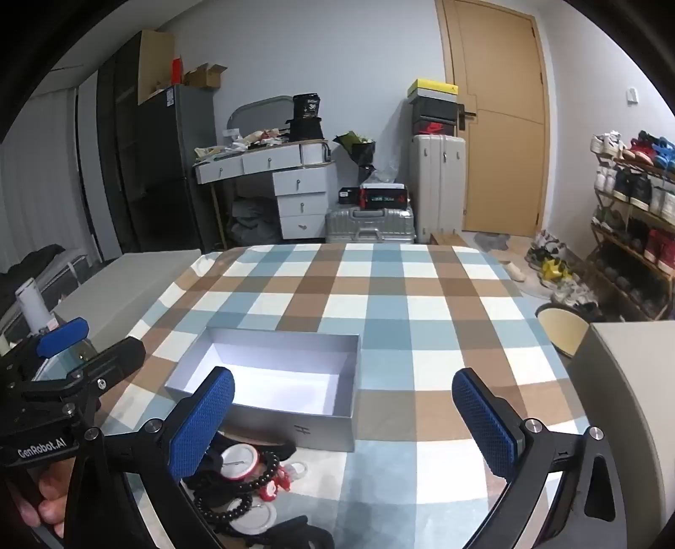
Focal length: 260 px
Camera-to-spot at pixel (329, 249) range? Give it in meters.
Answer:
0.600 m
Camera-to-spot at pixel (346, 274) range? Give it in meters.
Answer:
0.495 m
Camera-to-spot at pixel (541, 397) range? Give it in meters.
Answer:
0.220 m
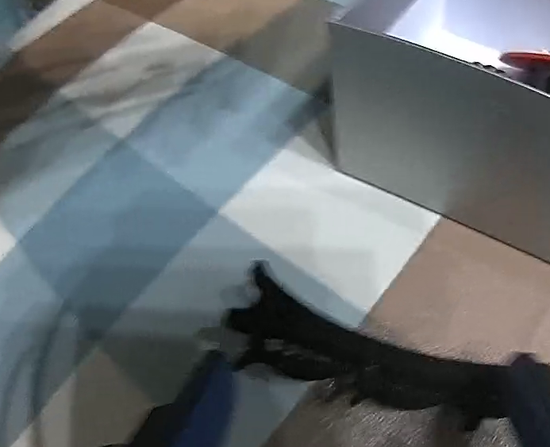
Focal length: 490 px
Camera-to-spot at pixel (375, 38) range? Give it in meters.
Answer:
0.121 m
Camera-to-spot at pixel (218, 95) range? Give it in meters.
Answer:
0.207 m
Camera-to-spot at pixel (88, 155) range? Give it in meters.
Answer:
0.201 m
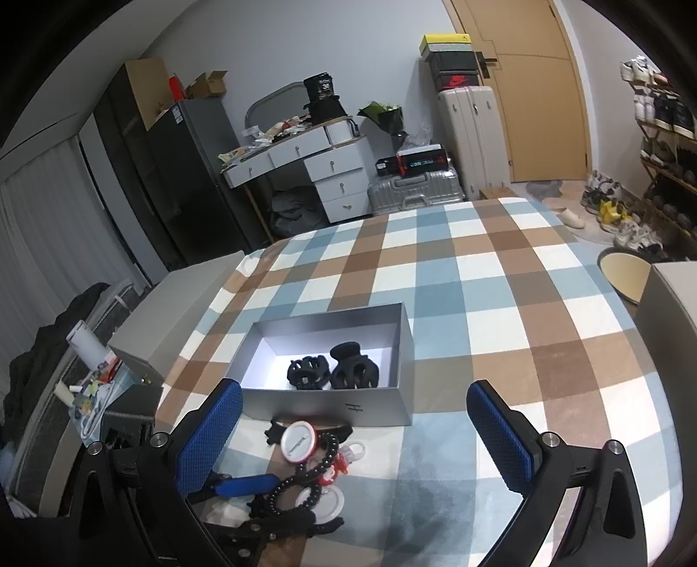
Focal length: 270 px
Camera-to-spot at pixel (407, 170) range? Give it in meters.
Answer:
1.175 m
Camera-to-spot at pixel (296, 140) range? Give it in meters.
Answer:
1.346 m
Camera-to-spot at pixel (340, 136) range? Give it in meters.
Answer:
1.341 m
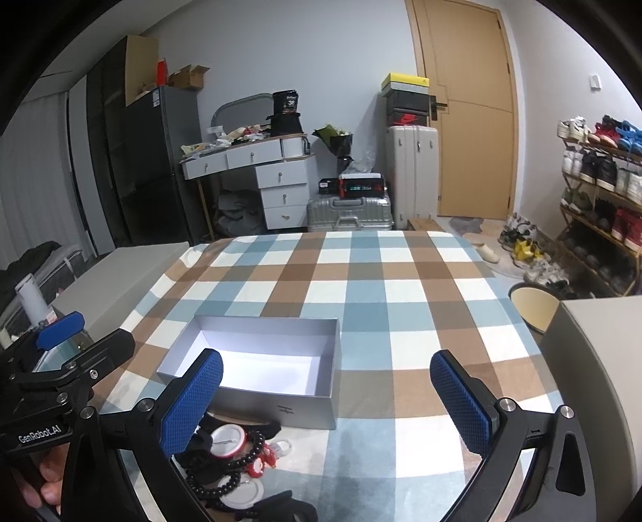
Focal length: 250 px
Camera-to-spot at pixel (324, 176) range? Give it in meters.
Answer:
1.827 m
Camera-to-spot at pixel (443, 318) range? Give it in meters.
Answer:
0.322 m
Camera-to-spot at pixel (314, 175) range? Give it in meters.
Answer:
1.662 m
